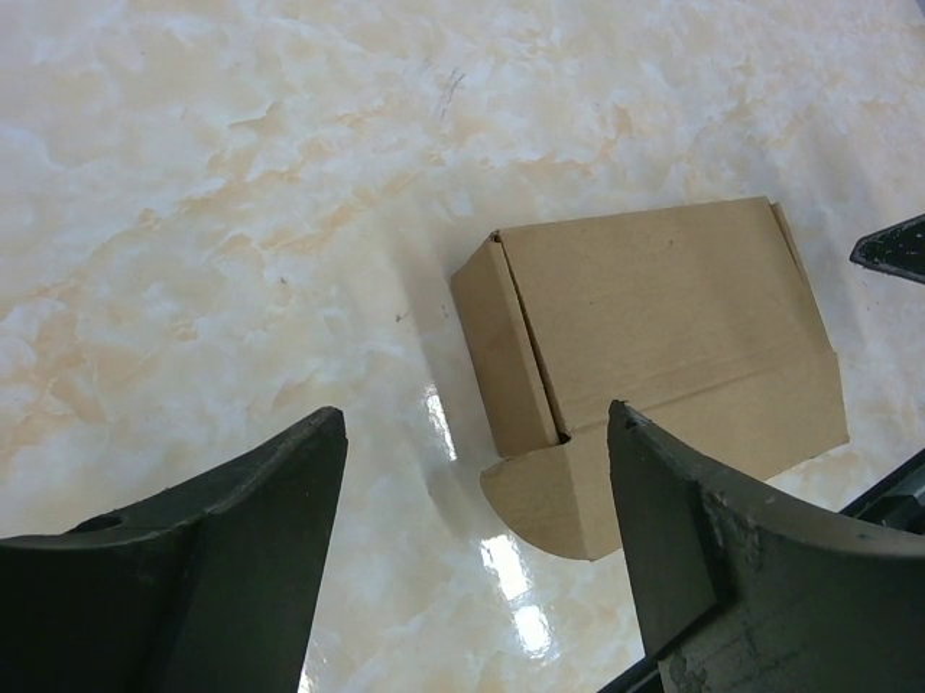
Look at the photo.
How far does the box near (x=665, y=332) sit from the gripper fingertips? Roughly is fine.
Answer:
14 cm
